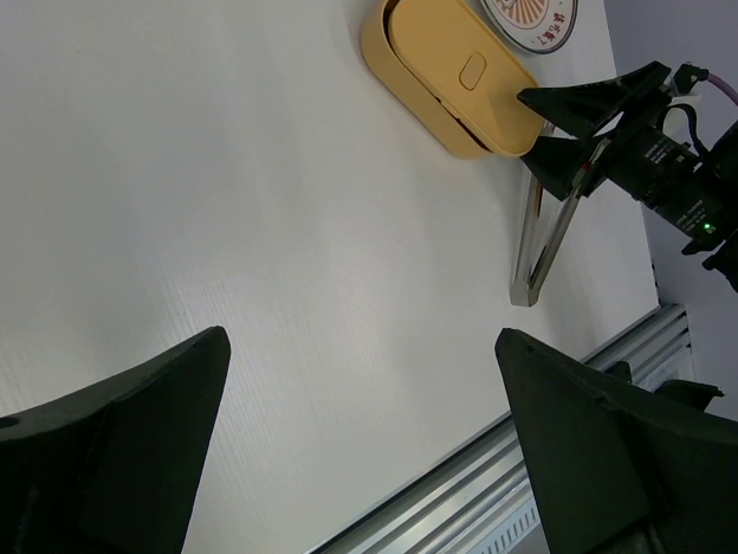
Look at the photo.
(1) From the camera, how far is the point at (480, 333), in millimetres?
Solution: I'd say 518 millimetres.
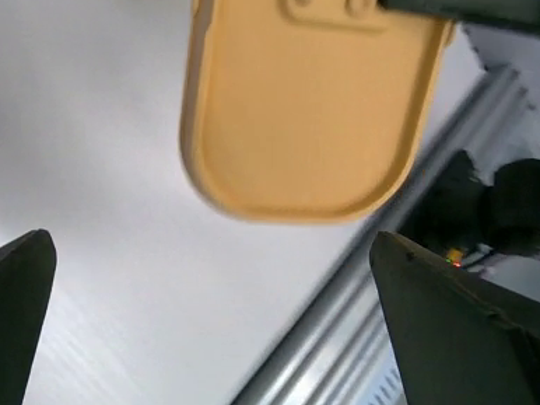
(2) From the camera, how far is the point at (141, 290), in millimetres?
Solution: I'd say 401 millimetres.
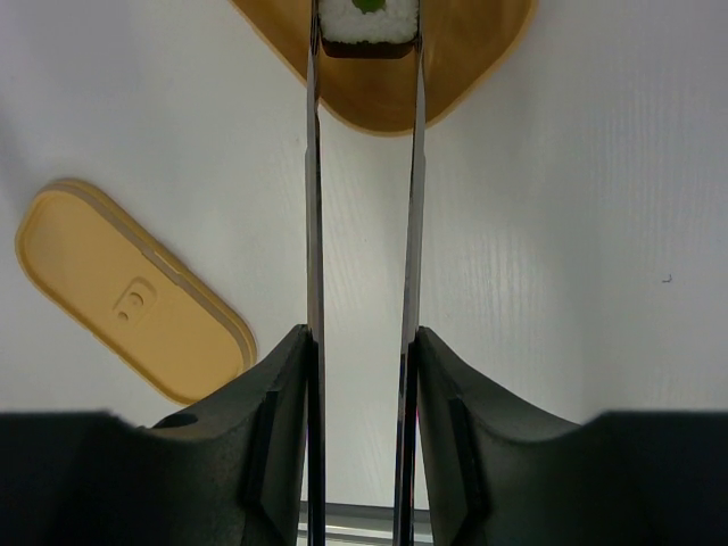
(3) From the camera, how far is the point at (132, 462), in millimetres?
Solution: I'd say 40 millimetres.
